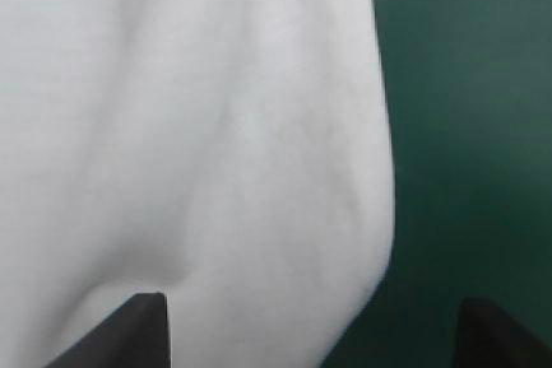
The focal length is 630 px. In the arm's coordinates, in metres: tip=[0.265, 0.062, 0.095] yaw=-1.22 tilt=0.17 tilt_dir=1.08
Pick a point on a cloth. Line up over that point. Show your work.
Cloth: at (143, 102)
Spot straight below the gripper: (320, 298)
Error right in the image: about -0.039 m
Error up in the image: about 0.043 m
Image right, in the arm's axes = (cos(yaw), sin(yaw)) = (cos(-1.22), sin(-1.22)) = (0.344, -0.939)
Image up, in the arm's axes = (-sin(yaw), cos(yaw)) = (0.939, 0.344)
Move = error right * image right + error up * image up = -0.039 * (0.344, -0.939) + 0.043 * (0.939, 0.344) = (0.027, 0.051) m
Target = tip + move = (0.265, 0.062) + (0.027, 0.051) = (0.292, 0.113) m
Length of the move = sqrt(0.027^2 + 0.051^2) = 0.058 m
Lined up already (within 0.02 m)? 0.058 >= 0.02, so no
